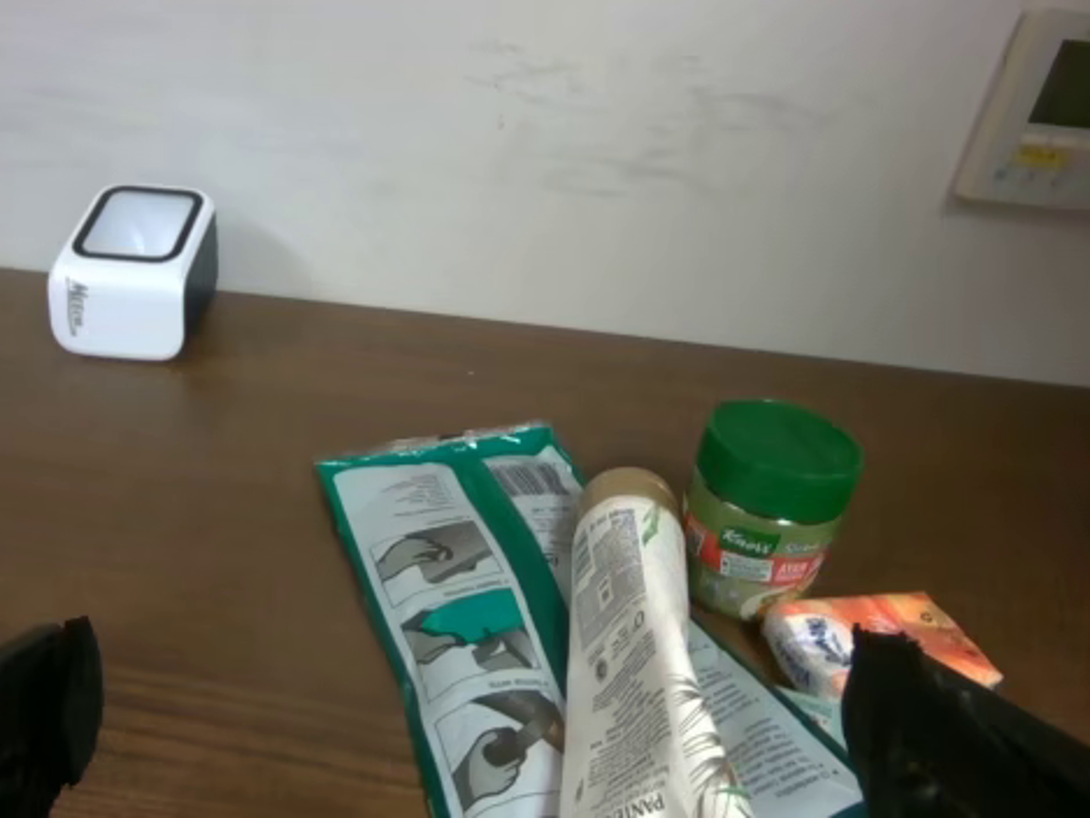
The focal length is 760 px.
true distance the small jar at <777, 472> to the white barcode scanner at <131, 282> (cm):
40.3
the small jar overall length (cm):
9.9
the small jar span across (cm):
6.1
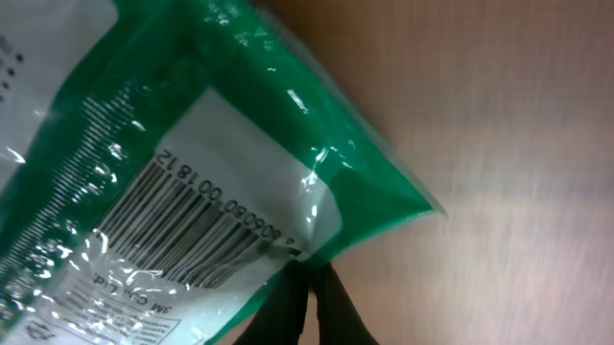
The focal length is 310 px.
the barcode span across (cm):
3.6
